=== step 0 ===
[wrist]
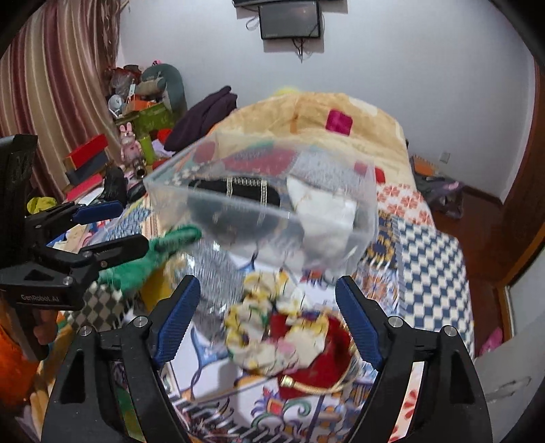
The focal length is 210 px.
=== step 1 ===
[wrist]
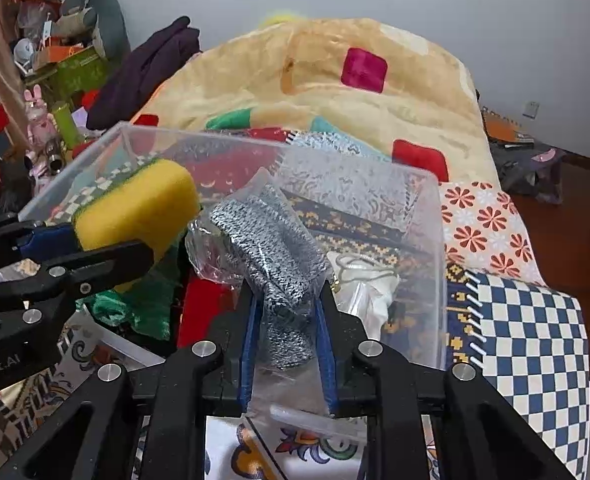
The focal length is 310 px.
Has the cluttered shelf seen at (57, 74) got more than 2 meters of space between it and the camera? no
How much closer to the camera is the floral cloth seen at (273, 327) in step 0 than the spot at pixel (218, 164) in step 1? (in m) 0.065
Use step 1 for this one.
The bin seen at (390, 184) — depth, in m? 0.198
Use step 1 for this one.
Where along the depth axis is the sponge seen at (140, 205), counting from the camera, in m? 0.126
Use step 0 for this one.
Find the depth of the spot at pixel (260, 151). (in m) 0.328
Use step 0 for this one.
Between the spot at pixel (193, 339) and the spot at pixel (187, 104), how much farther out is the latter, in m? 1.402
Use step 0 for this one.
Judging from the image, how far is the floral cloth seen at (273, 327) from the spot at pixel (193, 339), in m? 0.076
